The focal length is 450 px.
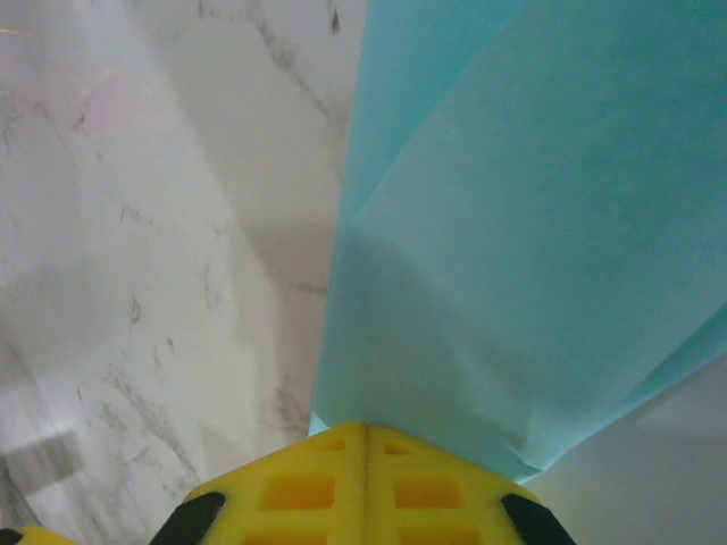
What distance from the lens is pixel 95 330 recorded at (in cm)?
19.9

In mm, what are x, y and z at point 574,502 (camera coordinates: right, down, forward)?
(32, 35, 68)

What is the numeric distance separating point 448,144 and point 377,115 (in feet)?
0.05

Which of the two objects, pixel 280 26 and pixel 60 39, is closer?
pixel 280 26

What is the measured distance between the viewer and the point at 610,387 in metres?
0.06

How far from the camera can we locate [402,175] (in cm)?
7.4

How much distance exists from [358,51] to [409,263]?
37 millimetres

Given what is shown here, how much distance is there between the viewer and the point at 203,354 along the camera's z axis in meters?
0.14

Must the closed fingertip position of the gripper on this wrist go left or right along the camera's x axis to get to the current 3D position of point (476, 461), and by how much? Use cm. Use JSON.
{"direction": "right", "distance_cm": 1.9}

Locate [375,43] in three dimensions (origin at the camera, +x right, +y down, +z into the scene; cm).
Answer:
(0.2, -3.8, 7.2)

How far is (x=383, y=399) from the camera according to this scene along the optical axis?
88 mm

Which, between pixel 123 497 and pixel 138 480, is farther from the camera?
pixel 123 497

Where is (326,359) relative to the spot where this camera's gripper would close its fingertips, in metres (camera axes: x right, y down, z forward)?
(-0.009, -0.018, 0.004)

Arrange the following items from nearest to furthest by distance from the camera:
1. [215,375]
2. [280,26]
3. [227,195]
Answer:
1. [280,26]
2. [227,195]
3. [215,375]

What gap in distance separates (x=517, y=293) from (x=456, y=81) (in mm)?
32

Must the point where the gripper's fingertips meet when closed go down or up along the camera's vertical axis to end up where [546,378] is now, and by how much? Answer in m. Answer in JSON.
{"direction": "up", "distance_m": 0.021}

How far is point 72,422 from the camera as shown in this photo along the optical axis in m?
0.27

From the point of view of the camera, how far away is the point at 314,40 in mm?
81

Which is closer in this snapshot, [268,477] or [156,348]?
[268,477]

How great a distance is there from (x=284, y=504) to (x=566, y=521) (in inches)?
1.76

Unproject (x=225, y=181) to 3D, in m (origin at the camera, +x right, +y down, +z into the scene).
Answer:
(-0.034, -0.023, 0.109)

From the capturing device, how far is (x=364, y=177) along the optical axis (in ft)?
0.26

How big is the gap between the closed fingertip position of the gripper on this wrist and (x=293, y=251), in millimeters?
45

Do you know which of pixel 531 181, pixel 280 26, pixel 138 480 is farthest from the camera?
pixel 138 480

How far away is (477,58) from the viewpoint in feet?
0.20
